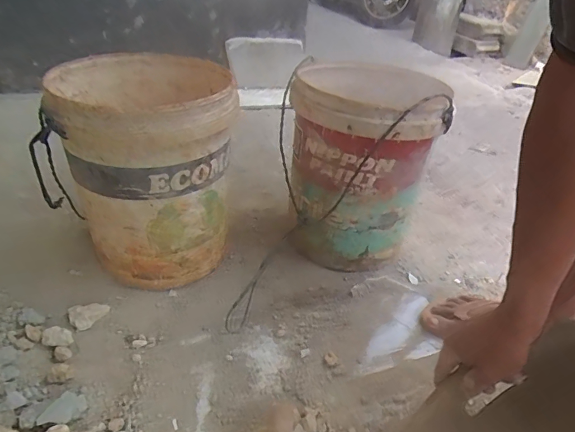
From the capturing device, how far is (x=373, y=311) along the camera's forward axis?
2.425 ft

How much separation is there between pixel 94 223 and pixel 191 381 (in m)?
0.333

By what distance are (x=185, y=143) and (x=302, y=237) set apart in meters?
0.350

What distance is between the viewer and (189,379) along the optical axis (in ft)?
2.041

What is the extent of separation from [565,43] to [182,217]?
1.893 feet

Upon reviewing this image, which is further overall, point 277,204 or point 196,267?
point 277,204

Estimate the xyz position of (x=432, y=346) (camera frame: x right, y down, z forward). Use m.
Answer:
(0.240, 0.216, 0.681)

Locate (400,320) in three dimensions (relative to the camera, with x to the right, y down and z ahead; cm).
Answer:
(20.0, 18.5, 72.6)

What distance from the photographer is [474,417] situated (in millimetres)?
501

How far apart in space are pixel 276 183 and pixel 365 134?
0.525 metres

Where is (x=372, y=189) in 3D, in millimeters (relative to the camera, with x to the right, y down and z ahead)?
(157, -48, 756)

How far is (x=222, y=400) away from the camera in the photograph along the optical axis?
0.595 meters

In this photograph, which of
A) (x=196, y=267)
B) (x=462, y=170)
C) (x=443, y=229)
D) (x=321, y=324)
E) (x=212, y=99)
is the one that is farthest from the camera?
(x=462, y=170)

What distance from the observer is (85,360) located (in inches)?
25.69

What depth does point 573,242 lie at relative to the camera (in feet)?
1.263

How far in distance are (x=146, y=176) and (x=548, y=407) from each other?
24.22 inches

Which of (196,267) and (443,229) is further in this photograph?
(443,229)

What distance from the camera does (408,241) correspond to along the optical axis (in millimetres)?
983

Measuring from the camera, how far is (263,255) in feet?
2.843

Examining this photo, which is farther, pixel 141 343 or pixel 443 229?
pixel 443 229

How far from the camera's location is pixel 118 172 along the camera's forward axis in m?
0.630

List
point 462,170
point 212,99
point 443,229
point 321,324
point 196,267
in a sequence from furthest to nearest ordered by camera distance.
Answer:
point 462,170 → point 443,229 → point 196,267 → point 321,324 → point 212,99

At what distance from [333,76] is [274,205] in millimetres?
368
